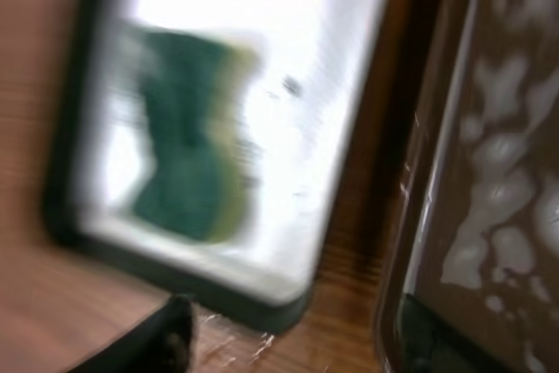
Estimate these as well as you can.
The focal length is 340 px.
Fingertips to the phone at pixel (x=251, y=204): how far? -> can't see any phone
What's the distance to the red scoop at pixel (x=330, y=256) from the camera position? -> not in this picture
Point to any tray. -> (x=548, y=123)
